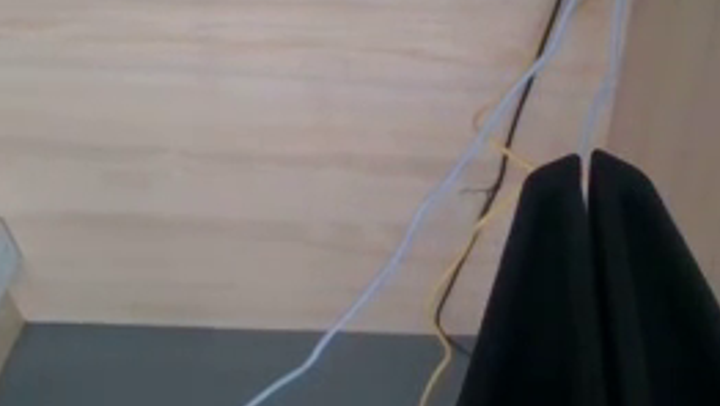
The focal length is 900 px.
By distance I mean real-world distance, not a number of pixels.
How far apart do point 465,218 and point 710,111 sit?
0.533 metres

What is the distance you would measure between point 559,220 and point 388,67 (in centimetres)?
82.5

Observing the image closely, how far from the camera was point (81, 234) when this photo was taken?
1.156 meters

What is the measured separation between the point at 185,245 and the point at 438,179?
1.087 ft

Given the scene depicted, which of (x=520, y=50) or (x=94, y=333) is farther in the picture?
(x=94, y=333)

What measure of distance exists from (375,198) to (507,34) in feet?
0.886

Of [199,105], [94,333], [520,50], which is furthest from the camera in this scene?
[94,333]

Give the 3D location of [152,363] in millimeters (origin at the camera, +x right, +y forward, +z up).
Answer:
(-258, 1206, -205)

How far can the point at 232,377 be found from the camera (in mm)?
1179

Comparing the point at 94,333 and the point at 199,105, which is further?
the point at 94,333

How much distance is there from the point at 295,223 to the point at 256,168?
8.9 cm

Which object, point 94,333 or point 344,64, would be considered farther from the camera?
point 94,333

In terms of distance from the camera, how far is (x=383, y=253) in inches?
43.45

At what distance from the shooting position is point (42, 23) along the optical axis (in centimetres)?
94.2

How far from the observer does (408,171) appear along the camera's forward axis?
3.276ft

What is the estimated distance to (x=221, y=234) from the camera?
1121mm

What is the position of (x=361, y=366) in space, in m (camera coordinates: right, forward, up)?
(0.001, 1.175, -0.210)

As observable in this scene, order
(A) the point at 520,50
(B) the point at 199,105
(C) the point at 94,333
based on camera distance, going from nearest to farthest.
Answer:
(A) the point at 520,50 < (B) the point at 199,105 < (C) the point at 94,333

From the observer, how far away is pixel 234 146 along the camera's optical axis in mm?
1019

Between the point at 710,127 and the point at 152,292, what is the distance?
84.9cm

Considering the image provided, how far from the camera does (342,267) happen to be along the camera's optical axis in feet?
3.706

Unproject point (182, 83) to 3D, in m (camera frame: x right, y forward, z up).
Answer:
(-0.177, 0.968, 0.119)

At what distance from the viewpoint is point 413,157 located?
0.984 m
